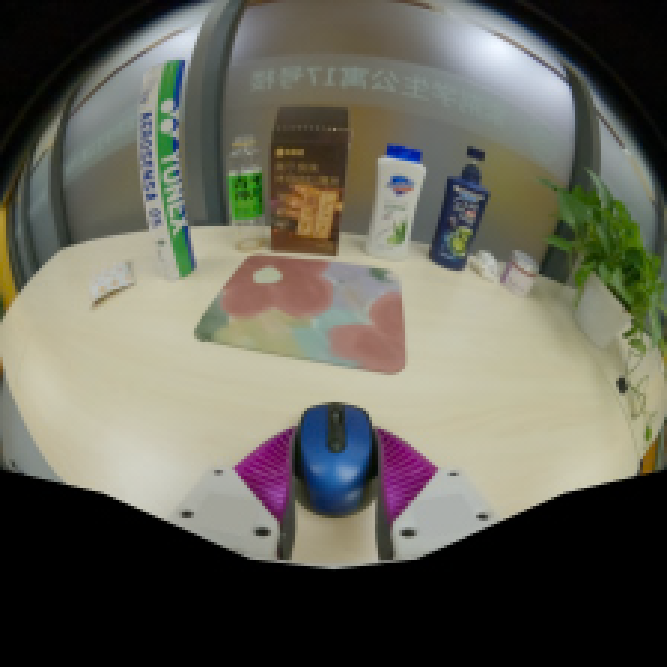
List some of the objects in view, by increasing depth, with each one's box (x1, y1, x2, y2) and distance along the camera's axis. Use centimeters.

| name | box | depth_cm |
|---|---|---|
| brown box | [271, 107, 351, 256] | 30.5 |
| floral mouse pad | [194, 256, 405, 372] | 32.9 |
| white bottle | [366, 146, 426, 259] | 33.0 |
| dark blue pump bottle | [429, 146, 491, 271] | 34.7 |
| small white jar | [500, 250, 539, 295] | 39.4 |
| small white packet | [470, 250, 500, 283] | 43.6 |

